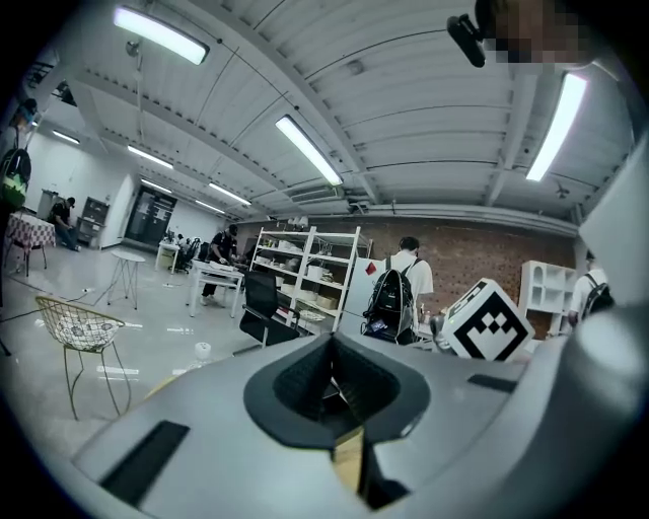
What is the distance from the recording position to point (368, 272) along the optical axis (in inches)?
86.73

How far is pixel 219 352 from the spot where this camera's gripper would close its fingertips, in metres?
2.005

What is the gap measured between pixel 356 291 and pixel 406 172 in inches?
78.25

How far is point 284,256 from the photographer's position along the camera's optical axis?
12.859 feet

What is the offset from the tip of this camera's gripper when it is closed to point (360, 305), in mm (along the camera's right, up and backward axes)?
(485, -651, -2038)

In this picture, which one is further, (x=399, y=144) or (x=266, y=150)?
(x=266, y=150)

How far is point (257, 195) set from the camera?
412.6cm

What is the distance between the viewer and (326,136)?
1.766 metres

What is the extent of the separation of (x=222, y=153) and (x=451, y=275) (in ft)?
14.369

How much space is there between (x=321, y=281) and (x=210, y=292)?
7.671ft

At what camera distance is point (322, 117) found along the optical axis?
1300mm

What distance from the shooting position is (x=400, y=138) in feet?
4.903

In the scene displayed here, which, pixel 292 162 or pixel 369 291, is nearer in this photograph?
pixel 369 291

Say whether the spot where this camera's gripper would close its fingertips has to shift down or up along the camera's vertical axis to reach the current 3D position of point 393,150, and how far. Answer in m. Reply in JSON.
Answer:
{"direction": "up", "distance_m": 1.493}

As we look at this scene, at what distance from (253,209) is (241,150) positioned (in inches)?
102.80

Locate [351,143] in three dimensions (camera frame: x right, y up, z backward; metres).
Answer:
(0.335, 1.549, -1.785)

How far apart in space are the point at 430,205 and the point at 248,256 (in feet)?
15.850

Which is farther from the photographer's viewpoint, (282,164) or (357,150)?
(282,164)

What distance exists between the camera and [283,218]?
4542mm

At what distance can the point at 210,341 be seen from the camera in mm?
1469

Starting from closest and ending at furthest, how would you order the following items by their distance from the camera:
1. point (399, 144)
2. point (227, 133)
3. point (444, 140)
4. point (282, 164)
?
point (444, 140)
point (399, 144)
point (227, 133)
point (282, 164)

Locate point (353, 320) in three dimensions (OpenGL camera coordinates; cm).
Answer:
(39.2, -93.3, -213.5)

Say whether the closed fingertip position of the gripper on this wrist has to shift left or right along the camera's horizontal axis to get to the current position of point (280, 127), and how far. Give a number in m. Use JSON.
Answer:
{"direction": "left", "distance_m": 0.512}

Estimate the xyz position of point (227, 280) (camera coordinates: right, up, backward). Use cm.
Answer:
(-183.0, -42.4, -253.5)

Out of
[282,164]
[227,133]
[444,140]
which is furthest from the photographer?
[282,164]

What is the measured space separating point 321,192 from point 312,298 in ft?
6.618

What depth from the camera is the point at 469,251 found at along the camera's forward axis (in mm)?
1928
